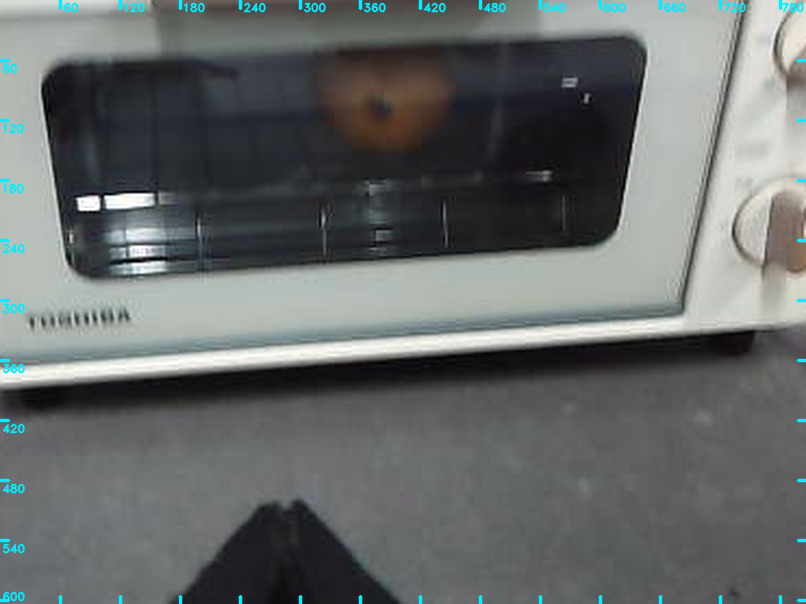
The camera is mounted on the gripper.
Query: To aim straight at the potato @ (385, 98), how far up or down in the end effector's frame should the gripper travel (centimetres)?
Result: That's 2.6 centimetres up, gripper frame.
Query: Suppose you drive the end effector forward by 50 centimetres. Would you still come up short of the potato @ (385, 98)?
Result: no
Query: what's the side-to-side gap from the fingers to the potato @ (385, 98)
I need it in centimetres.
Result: Probably 3.7 centimetres to the right.
